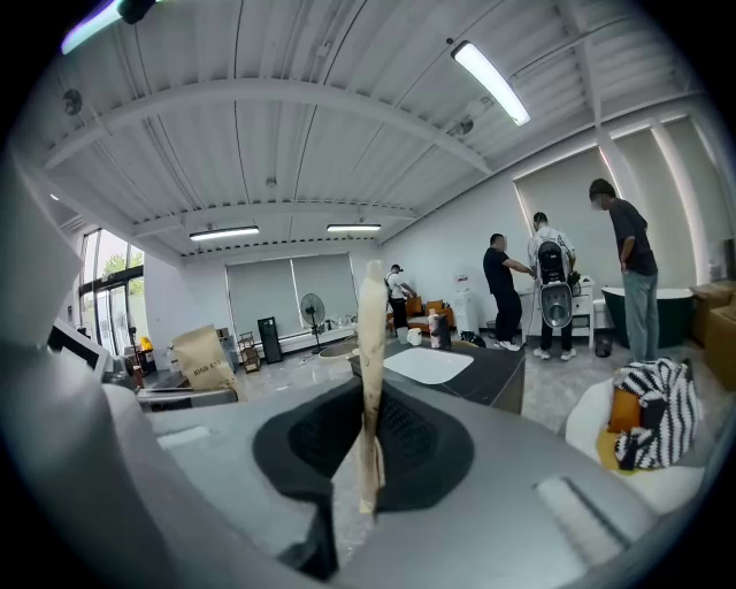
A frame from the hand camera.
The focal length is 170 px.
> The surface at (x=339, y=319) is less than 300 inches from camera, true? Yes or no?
Yes
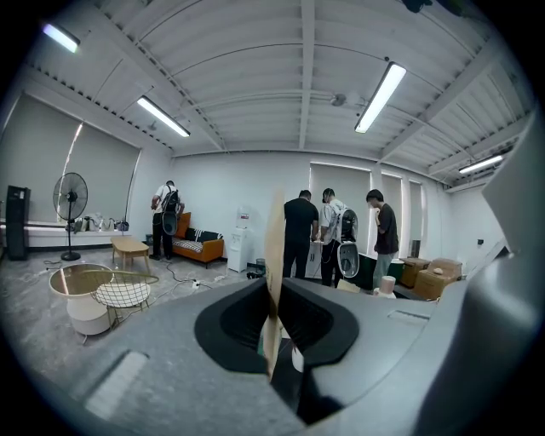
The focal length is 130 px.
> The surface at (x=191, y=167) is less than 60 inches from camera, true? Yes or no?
No
